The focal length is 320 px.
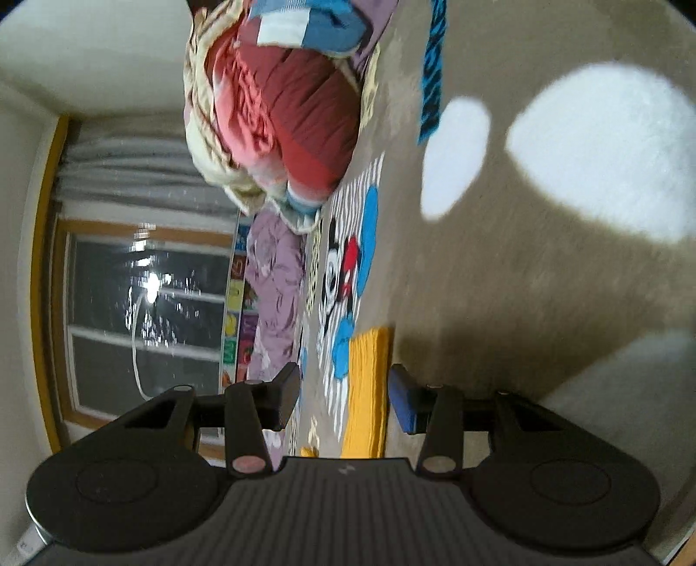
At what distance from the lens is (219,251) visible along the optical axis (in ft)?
6.243

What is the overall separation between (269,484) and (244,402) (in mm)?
33

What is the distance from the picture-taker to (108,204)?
5.392ft

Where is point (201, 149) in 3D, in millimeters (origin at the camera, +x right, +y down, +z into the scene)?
(-295, -298, 577)

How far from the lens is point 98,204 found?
1.634 meters

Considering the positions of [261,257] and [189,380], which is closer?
[261,257]

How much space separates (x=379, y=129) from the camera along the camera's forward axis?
0.267m

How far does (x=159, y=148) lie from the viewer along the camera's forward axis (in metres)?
1.610

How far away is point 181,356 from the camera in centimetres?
188.9

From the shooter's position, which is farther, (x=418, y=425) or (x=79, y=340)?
(x=79, y=340)

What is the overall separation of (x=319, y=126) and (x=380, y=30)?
181 millimetres

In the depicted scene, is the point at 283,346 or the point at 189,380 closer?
the point at 283,346

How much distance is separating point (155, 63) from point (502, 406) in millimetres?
1736

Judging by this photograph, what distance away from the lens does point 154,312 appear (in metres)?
1.826

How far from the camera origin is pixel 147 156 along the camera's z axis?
1610mm

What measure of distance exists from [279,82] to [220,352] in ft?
5.915

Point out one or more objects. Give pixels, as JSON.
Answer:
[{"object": "yellow cloth", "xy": [368, 392]}, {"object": "window", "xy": [148, 322]}]

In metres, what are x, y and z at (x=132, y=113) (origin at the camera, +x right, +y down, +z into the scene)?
(-1.414, -1.201, 1.563)
